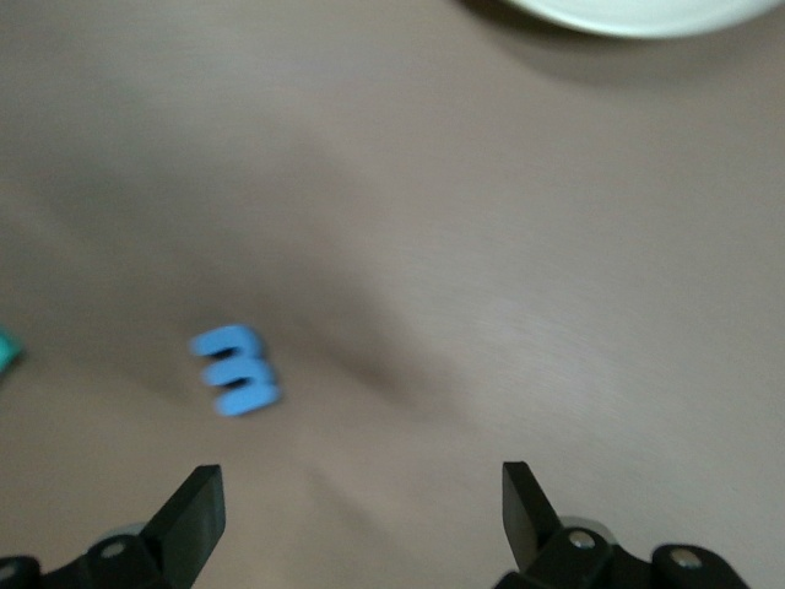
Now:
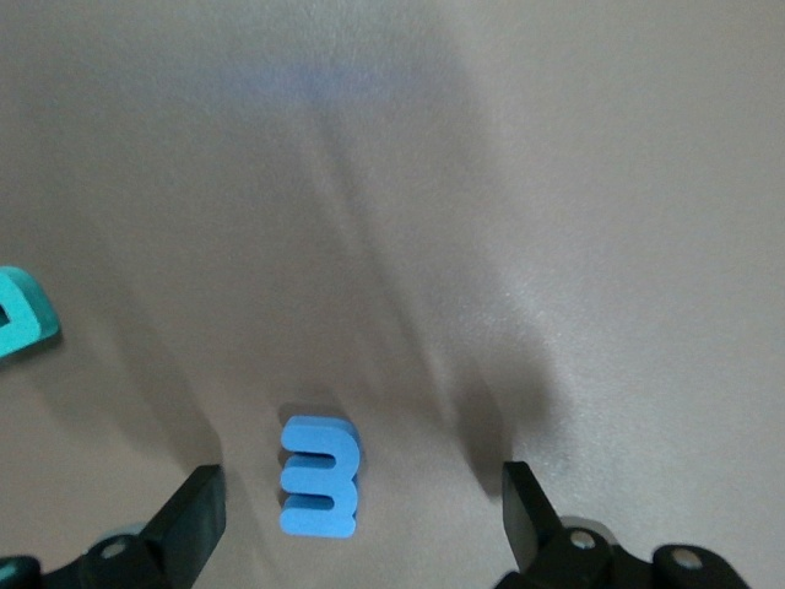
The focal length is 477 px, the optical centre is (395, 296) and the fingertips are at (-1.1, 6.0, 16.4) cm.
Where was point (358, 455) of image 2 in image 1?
[259, 340]
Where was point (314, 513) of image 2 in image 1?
[240, 392]
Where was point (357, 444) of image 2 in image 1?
[256, 334]
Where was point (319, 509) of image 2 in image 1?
[243, 387]
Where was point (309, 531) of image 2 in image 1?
[241, 407]
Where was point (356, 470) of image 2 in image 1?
[258, 349]
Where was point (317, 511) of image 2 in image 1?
[241, 389]
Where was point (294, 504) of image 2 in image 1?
[223, 391]
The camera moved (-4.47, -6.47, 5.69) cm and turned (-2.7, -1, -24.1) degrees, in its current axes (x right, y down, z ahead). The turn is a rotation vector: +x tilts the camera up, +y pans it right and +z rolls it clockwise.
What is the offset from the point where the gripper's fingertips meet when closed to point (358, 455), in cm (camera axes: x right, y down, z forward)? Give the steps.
Match in image 1: (259, 340)
Lens distortion: small
Without the rotation = (259, 340) rotated by (2.7, 1, 24.1) degrees = (266, 261)
Disparity in y = 261 - 455 = -194 px
Pixels from centre = 261 - 296 = -35 px
Depth = (focal length * move down - pixels from centre * move ahead) / disparity = (477 * (-6.47) - (-35) * 5.69) / (-194) = (-3086.19 - (-199.15)) / (-194) = -2887.04 / (-194) = 14.9 cm
Right of the camera = (x - centre x) * depth / focal length = (358 - 395) * 14.9 / 477 = -1.2 cm
Down from the camera = (y - centre y) * depth / focal length = (455 - 296) * 14.9 / 477 = 5.0 cm
Offset = (right, down, depth) - fingertips = (-1.2, 5.0, 14.9) - (-1.1, 6.0, 16.4) = (-0.1, -1.0, -1.5) cm
Would closing now pinch that exact spot? maybe
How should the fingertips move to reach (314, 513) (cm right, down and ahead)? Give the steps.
Match in image 1: (240, 392)
Lens distortion: small
Without the rotation = (240, 392) rotated by (2.7, 1, 24.1) degrees = (229, 300)
Disparity in y = 300 - 513 = -213 px
Pixels from centre = 300 - 296 = 4 px
Depth = (focal length * move down - pixels from centre * move ahead) / disparity = (477 * (-6.47) - 4 * 5.69) / (-213) = (-3086.19 - 22.76) / (-213) = -3108.95 / (-213) = 14.6 cm
Right of the camera = (x - centre x) * depth / focal length = (314 - 395) * 14.6 / 477 = -2.5 cm
Down from the camera = (y - centre y) * depth / focal length = (513 - 296) * 14.6 / 477 = 6.6 cm
Offset = (right, down, depth) - fingertips = (-2.5, 6.6, 14.6) - (-1.1, 6.0, 16.4) = (-1.4, 0.6, -1.8) cm
Would closing now pinch that exact spot? yes
